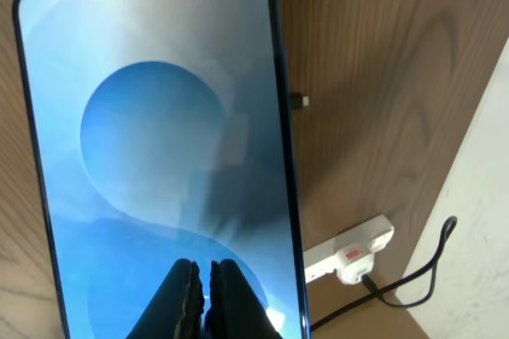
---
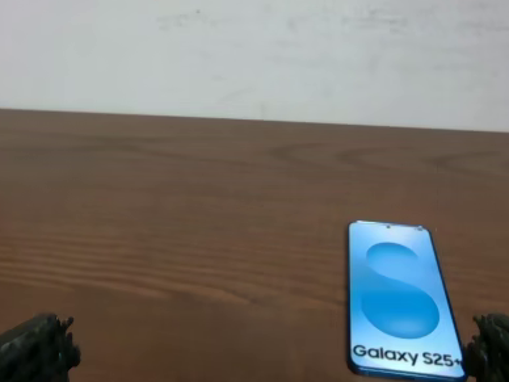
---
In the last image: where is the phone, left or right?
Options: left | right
right

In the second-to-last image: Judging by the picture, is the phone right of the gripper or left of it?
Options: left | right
left

